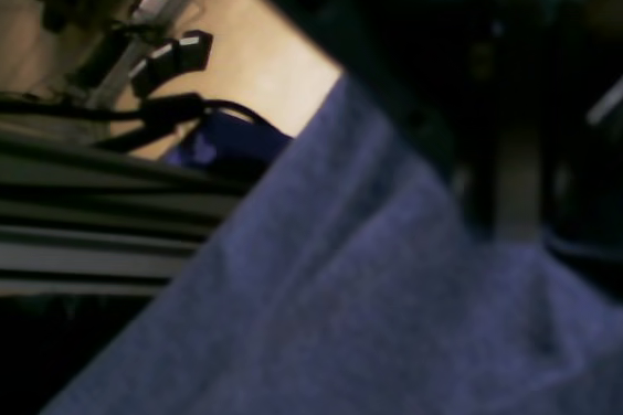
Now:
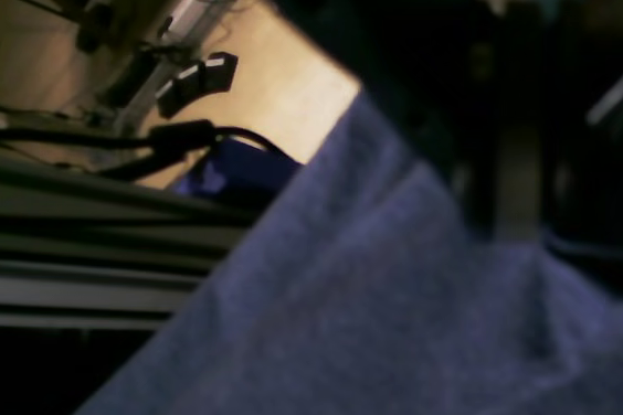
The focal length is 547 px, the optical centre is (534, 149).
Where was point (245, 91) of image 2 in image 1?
[222, 69]
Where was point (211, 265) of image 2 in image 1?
[206, 233]
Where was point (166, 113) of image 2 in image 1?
[140, 92]
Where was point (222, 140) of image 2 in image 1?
[211, 113]
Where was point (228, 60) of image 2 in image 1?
[202, 38]
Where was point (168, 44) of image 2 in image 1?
[139, 23]
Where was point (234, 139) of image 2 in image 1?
[223, 112]
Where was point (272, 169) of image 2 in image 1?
[261, 140]
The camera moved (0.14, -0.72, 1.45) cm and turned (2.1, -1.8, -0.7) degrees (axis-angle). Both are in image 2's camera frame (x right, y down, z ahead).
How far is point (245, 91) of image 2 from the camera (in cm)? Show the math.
Match in image 1: (222, 69)
Lens distortion: too large to triangulate
Estimated depth ≈ 162.2 cm
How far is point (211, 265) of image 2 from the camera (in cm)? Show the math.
Match in image 1: (206, 233)
Lens distortion: too large to triangulate
Estimated depth ≈ 33.8 cm
